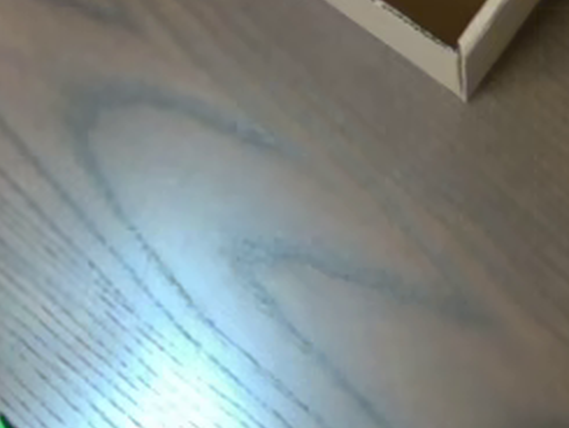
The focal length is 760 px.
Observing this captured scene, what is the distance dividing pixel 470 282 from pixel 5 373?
21.4cm

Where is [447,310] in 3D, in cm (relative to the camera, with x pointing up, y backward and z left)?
(-4.0, -30.6, -6.8)

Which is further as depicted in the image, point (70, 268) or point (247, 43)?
point (70, 268)

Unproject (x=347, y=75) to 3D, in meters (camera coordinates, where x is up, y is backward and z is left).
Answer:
(0.056, -0.314, -0.027)

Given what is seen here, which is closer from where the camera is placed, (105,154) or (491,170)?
(491,170)

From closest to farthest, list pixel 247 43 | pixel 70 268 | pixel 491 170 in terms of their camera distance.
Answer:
1. pixel 491 170
2. pixel 247 43
3. pixel 70 268

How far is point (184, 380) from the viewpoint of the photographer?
0.34 meters

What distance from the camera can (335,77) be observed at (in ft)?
1.03

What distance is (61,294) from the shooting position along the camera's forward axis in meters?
0.35

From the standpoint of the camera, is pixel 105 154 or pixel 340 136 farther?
pixel 105 154

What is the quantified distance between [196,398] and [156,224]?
0.08m

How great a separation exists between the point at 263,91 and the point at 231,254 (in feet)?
0.23

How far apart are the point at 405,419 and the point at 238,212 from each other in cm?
11.3

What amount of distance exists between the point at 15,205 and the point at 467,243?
20.0cm

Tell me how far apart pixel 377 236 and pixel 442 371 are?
0.06 meters

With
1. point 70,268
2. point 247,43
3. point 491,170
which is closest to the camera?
point 491,170

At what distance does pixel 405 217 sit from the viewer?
1.016ft

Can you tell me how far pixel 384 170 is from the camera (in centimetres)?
31.1

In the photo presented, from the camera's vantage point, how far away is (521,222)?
0.978 feet

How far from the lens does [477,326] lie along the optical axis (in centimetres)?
30.3

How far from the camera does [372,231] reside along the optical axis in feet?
1.03

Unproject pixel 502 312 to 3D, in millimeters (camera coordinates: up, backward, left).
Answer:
(-41, -301, -90)

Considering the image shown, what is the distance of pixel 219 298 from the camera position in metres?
0.33
